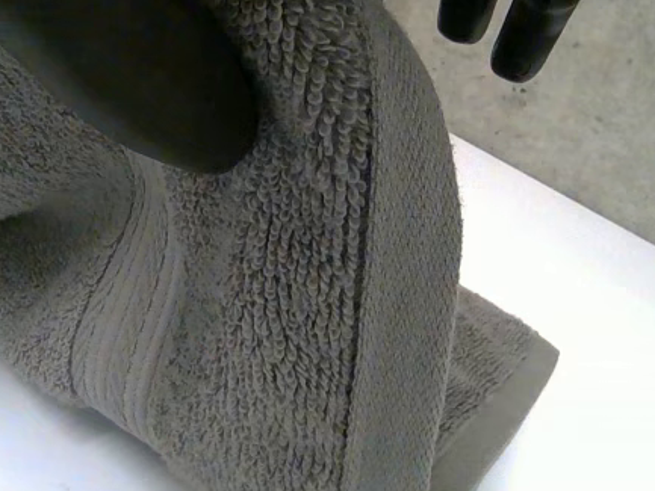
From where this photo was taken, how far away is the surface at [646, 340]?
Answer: 18.5 inches
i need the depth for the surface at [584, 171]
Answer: 25.1 inches
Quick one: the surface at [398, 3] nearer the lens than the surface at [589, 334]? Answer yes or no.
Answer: No
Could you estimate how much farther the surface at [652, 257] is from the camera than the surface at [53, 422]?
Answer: 13.0 inches
